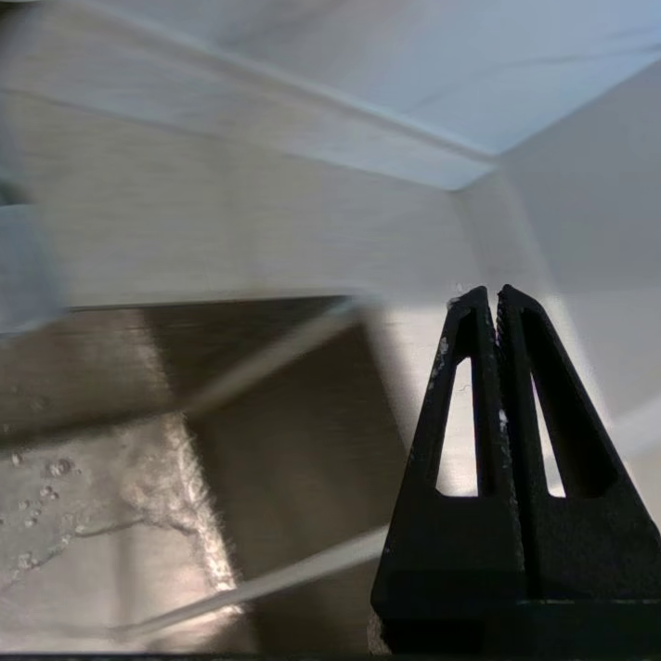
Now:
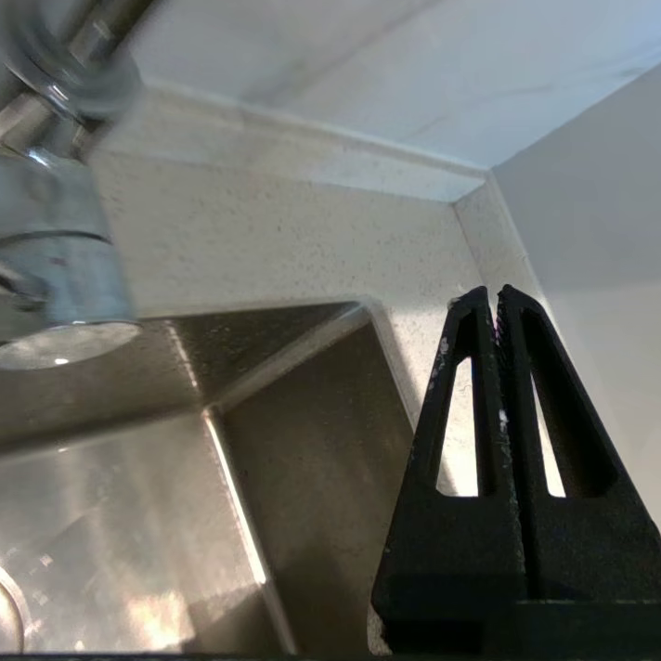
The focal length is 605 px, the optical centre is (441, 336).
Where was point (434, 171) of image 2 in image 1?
[437, 152]
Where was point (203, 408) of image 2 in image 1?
[168, 415]
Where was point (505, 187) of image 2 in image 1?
[515, 176]
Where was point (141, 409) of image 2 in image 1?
[94, 416]
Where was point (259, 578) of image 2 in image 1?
[233, 611]
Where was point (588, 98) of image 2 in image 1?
[611, 75]
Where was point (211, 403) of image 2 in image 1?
[177, 410]
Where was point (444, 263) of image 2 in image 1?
[445, 256]
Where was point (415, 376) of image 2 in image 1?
[414, 382]
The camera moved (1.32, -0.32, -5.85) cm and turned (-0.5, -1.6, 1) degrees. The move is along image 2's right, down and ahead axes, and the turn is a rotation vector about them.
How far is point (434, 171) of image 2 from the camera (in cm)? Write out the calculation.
In image 1: (437, 152)
Lens distortion: small
With the camera's turn undone = (437, 152) rotated by (0.5, 1.6, -1) degrees = (451, 146)
Disparity in y = 146 − 171 = -25 px
Pixels from centre = 146 − 336 = -190 px
Depth = (focal length × move down − pixels from centre × move ahead) / disparity = (605 × (-0.32) − (-190) × (-5.85)) / (-25) = (-193.6 − 1111.5) / (-25) = -1305.1 / (-25) = 52.2 cm
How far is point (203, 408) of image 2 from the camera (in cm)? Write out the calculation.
In image 1: (168, 415)
Lens distortion: small
With the camera's turn undone = (168, 415) rotated by (0.5, 1.6, -1) degrees = (190, 413)
Disparity in x = 190 − 203 = -13 px
Pixels from centre = 190 − 441 = -251 px
Depth = (focal length × move right − pixels from centre × move ahead) / disparity = (605 × 1.32 − (-251) × (-5.85)) / (-13) = (798.6 − 1468.35) / (-13) = -669.75 / (-13) = 51.5 cm
